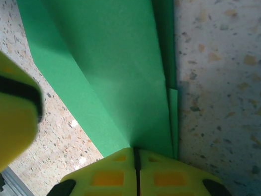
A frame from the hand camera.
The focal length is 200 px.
Q: From the gripper's perspective, how far above or below its aim is the paper at pixel (x=111, y=54)? Use a full sentence.
A: To bring the jaws onto the paper at pixel (x=111, y=54) vertically in the wrist view, the gripper should travel 5.0 centimetres up.
Q: How far laterally do the gripper fingers have to travel to be aligned with the paper at pixel (x=111, y=54)? Use a full sentence.
A: Measured sideways from the fingers, the position of the paper at pixel (x=111, y=54) is 1.1 centimetres left.
